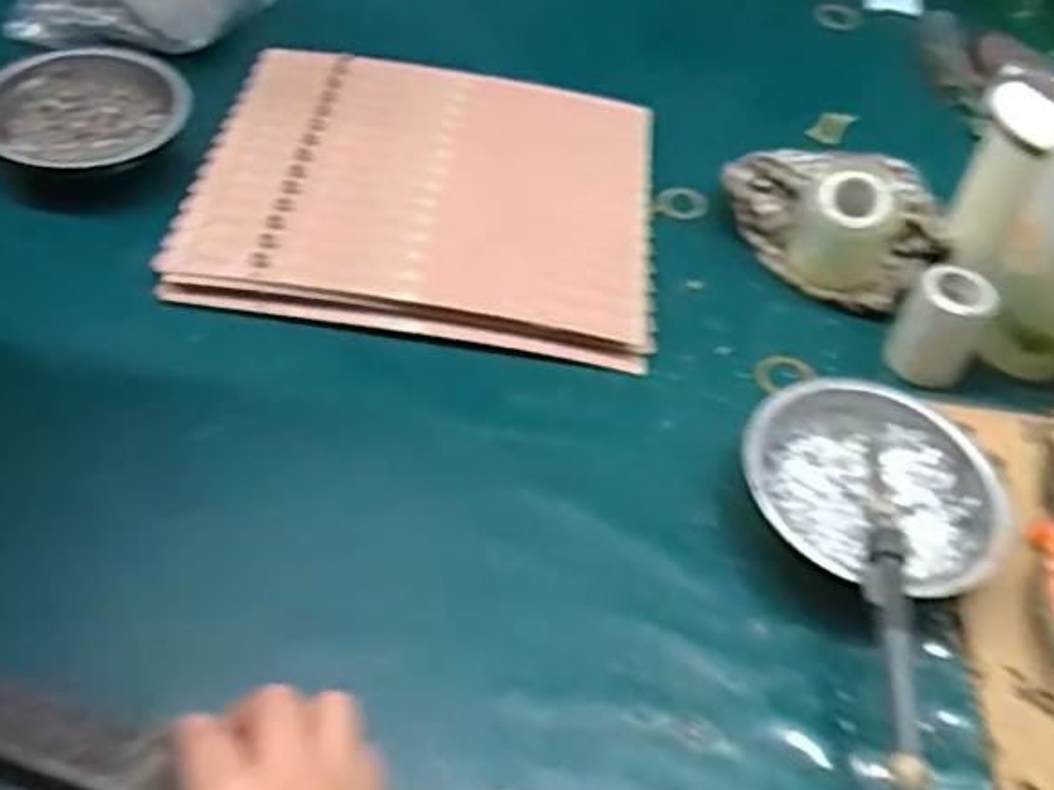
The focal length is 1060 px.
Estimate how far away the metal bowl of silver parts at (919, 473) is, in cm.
54.7
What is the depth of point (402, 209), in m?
0.675
